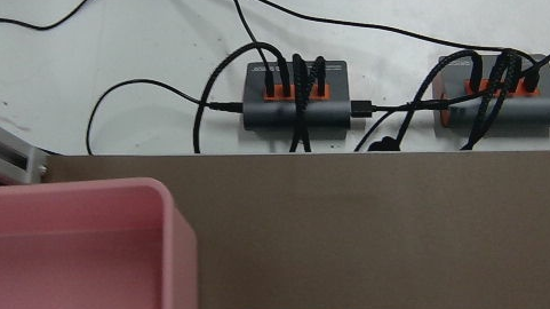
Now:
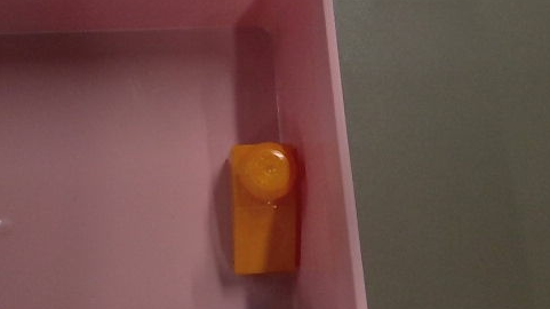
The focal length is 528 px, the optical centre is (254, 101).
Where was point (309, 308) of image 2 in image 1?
out of view
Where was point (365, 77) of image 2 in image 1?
[279, 276]
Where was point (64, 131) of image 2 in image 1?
out of view
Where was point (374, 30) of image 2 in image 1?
[291, 227]
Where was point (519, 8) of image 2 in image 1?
[442, 199]
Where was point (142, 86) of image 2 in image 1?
[76, 287]
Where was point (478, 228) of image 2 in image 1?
out of view
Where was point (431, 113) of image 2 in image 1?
out of view
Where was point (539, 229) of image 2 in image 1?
out of view
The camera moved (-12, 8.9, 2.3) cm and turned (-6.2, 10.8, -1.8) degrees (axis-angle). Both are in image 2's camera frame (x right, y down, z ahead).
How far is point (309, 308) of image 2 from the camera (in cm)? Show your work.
In image 1: out of view, so can't triangulate
Estimated depth ~ 25.5 cm
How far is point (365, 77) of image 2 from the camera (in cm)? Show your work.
In image 1: (279, 276)
Lens distortion: small
With the camera's turn undone = (279, 276) rotated by (6.2, -10.8, 1.8) degrees = (175, 215)
Parallax in x = 175 - 365 = -190 px
Pixels from centre = 175 - 254 = -79 px
Depth = (focal length * move right - pixels from centre * move ahead) / parallax = (528 * (-12) - (-79) * 2.3) / (-190) = (-6336 - (-181.7)) / (-190) = -6154.3 / (-190) = 32.4 cm
